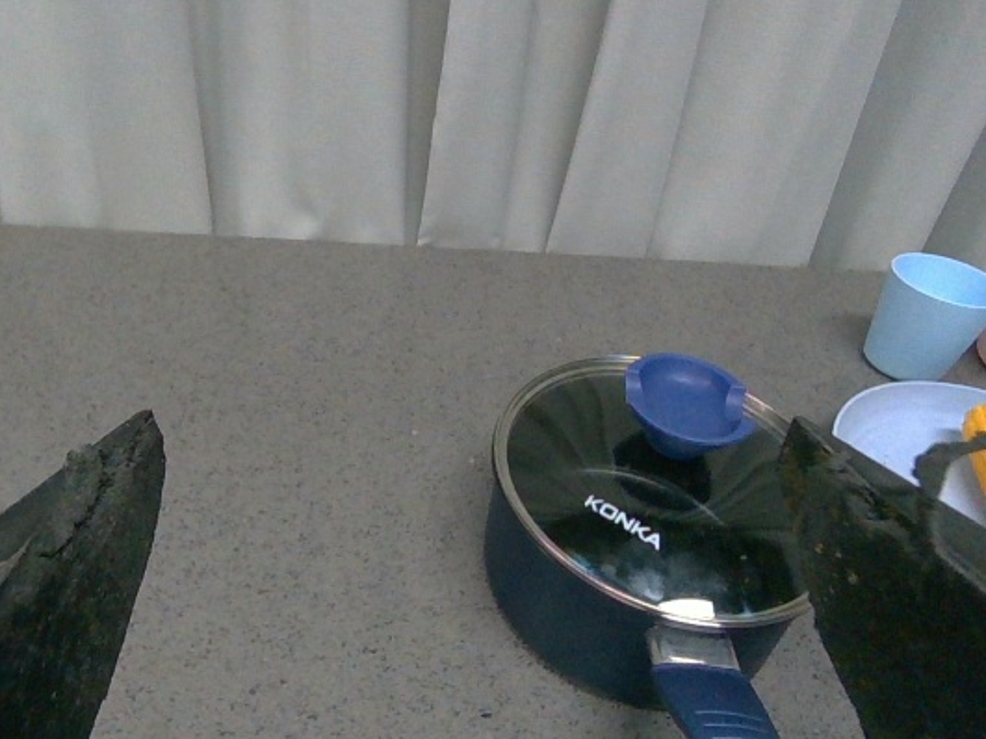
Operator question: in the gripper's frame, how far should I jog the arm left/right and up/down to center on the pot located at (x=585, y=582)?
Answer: 7.0 cm right / 19.1 cm down
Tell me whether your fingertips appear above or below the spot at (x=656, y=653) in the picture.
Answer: above
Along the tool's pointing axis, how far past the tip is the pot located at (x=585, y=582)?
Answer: about 13.4 cm
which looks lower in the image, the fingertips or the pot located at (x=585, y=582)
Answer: the pot located at (x=585, y=582)
